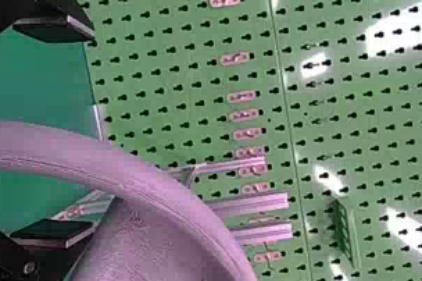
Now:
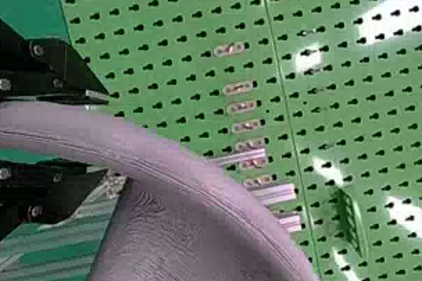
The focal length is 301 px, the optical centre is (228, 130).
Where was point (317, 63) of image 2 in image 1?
[319, 76]
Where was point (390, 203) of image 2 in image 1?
[385, 216]
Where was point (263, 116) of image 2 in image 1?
[264, 124]
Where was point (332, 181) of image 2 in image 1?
[328, 191]
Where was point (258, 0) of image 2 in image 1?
[265, 13]
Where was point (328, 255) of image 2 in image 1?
[321, 263]
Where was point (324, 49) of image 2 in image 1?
[326, 63]
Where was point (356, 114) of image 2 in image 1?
[355, 127]
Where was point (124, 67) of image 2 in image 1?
[132, 71]
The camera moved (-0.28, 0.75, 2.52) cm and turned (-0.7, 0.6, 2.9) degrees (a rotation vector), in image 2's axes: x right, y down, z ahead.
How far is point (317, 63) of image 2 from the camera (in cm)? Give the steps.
Match in image 1: (319, 76)
Lens distortion: small
Without the rotation = (319, 76) rotated by (0.7, -0.6, -2.9) degrees = (313, 68)
Parallax in y = 68 - 63 = 5 px, too small to triangulate
Depth by eye ≈ 77.6 cm
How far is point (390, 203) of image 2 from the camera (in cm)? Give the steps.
Match in image 1: (385, 216)
Lens distortion: small
Without the rotation = (385, 216) rotated by (0.7, -0.6, -2.9) degrees = (385, 204)
Parallax in x = 385 - 390 = -5 px, too small to triangulate
Depth by eye ≈ 82.2 cm
